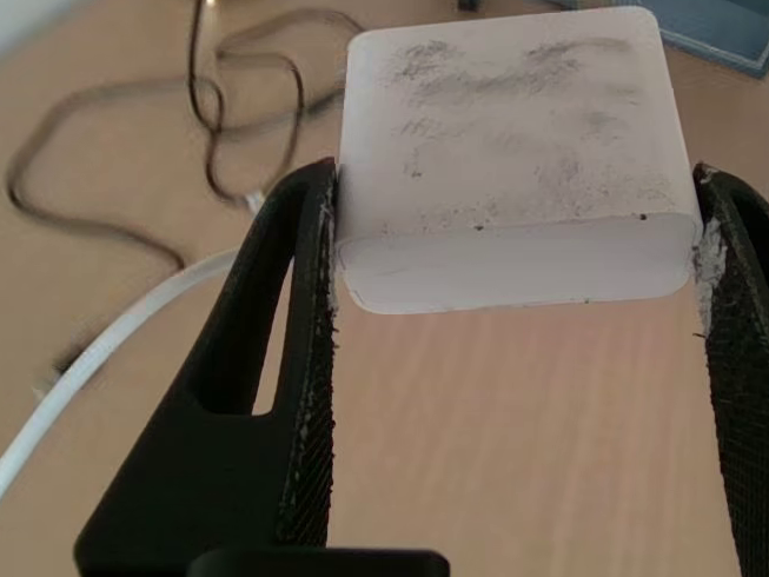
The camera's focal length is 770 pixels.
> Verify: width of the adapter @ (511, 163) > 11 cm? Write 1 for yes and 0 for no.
0
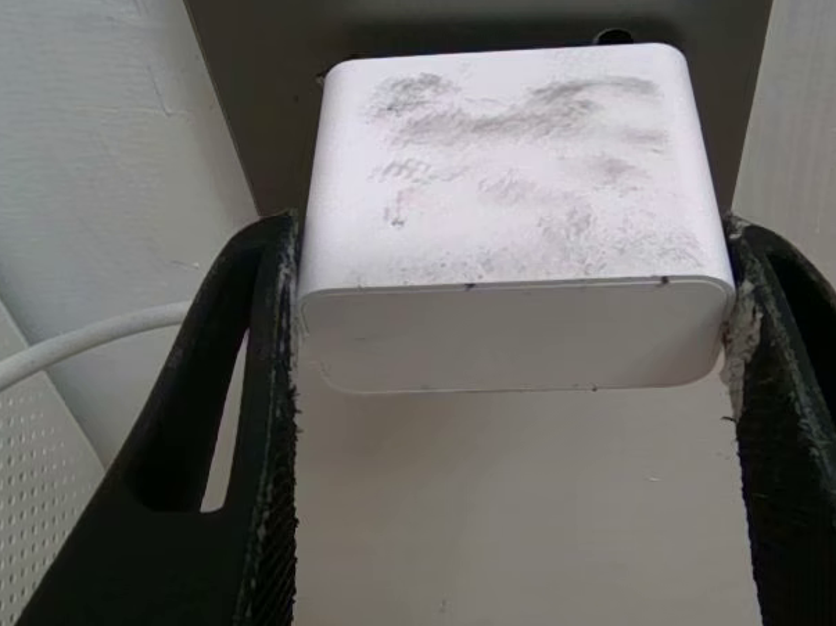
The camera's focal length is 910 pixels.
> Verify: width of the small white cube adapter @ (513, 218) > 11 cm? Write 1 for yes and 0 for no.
0
